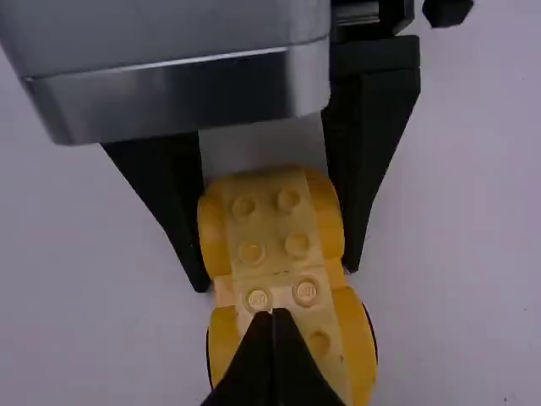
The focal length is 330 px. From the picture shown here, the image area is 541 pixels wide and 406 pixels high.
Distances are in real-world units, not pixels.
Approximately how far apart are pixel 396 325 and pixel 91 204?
0.15 metres

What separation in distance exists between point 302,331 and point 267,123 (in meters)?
0.11

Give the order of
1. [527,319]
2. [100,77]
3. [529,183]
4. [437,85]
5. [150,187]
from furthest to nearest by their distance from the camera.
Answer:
1. [437,85]
2. [529,183]
3. [527,319]
4. [150,187]
5. [100,77]

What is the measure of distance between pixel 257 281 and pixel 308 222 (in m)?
0.03

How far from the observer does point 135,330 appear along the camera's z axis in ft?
0.47

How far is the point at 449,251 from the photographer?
14.8 cm

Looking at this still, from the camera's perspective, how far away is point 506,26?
19.4 centimetres

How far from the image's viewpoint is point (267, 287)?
0.10 m

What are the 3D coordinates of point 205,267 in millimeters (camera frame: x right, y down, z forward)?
(-24, 22, 122)

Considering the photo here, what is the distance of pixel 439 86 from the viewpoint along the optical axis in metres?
0.18

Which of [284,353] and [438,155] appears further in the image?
[438,155]

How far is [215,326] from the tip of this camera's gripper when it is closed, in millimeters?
23

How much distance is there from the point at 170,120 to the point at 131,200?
11.5 cm

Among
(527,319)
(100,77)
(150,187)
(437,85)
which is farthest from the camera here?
(437,85)

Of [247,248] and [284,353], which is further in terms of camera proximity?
[247,248]

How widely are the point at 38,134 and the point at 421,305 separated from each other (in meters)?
0.21

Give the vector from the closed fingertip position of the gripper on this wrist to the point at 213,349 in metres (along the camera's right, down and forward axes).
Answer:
(-0.019, 0.010, 0.008)

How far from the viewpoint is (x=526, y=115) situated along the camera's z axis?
0.17m

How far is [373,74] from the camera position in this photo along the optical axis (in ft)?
0.30

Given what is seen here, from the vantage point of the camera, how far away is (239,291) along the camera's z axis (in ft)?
0.35

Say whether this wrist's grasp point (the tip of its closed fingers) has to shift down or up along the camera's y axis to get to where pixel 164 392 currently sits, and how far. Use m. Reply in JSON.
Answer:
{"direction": "down", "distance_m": 0.040}

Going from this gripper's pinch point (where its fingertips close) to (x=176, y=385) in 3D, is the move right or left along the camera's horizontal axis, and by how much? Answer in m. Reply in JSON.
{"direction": "left", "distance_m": 0.039}

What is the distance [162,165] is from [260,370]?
6.8 centimetres

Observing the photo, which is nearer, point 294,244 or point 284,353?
point 284,353

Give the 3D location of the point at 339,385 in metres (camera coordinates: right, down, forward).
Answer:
(0.020, 0.052, 0.097)

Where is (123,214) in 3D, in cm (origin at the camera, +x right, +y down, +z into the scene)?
(-7.2, 0.4, 16.1)

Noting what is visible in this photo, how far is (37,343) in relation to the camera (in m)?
0.14
